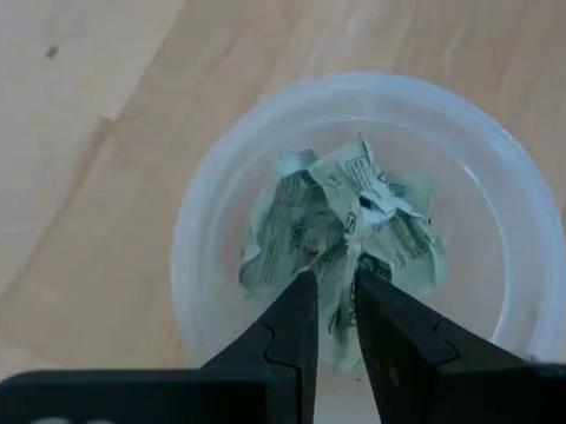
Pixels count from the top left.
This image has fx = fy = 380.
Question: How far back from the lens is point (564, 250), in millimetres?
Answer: 157 millimetres or so.

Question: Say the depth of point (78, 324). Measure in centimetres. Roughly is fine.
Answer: 14 centimetres from the camera.

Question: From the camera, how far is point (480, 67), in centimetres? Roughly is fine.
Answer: Roughly 17 centimetres.

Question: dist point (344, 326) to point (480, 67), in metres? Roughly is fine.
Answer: The distance is about 0.13 metres.

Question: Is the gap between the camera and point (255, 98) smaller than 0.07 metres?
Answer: No.

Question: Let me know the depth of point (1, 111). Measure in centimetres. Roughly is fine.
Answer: That's 15 centimetres.

